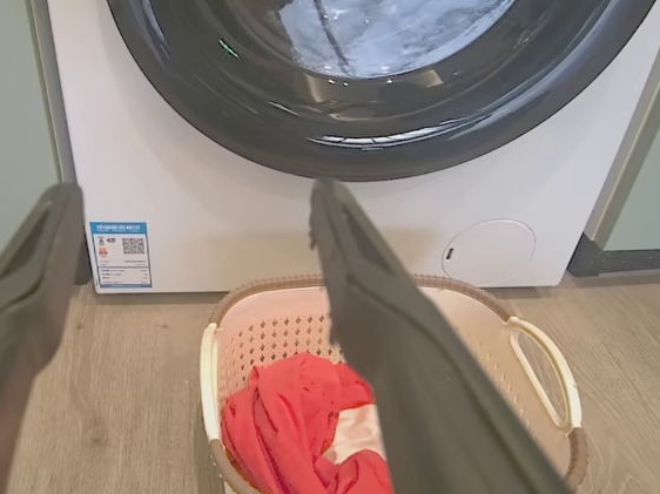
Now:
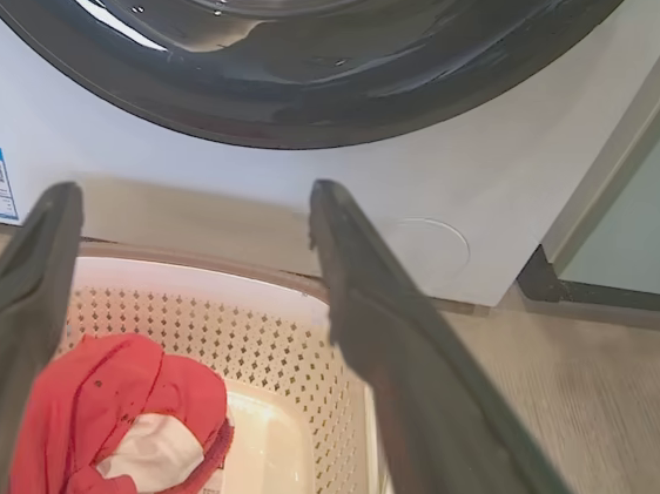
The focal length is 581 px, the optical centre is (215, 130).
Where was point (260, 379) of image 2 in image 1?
hidden
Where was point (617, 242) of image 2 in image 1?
[642, 215]
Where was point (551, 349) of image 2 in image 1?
[607, 311]
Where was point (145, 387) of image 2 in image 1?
[337, 389]
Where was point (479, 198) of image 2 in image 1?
[540, 195]
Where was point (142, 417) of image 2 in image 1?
[342, 413]
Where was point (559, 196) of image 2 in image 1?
[598, 182]
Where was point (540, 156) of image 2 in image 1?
[581, 153]
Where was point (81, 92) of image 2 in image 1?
[225, 162]
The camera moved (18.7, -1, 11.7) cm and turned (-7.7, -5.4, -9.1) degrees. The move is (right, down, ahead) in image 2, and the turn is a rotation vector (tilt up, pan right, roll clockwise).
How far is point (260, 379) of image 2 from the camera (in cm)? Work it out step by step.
Match in image 1: hidden, so can't triangulate
Depth by eye ~ 52.4 cm
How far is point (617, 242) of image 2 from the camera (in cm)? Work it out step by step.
Match in image 1: (642, 215)
Lens distortion: too large to triangulate
Depth by eye ~ 52.1 cm
